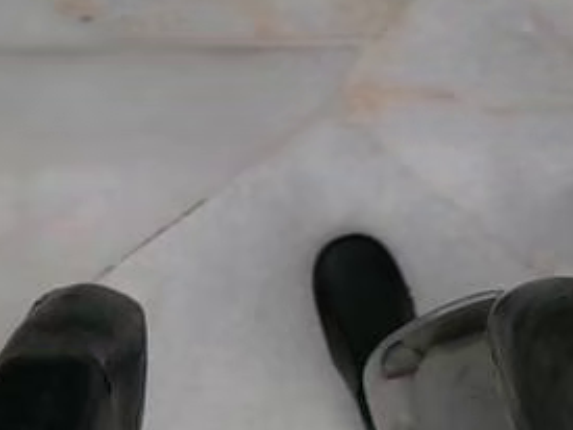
Distance of the point at (x=255, y=142) relative to the point at (x=259, y=205)?
[1] 1 in [2] 2 in
[2] 2 in
In the actual world, the point at (x=257, y=38) is how far from the point at (x=340, y=101)?
[1] 3 in [2] 1 in
[1] 3 in
Find the distance between the point at (x=261, y=309) and the point at (x=565, y=259).
[1] 9 in [2] 24 in [3] 15 in [4] 40 in
[1] 9 in
From the camera, how far is the point at (x=255, y=142)?
[1] 25 in [2] 13 in
[1] 25 in
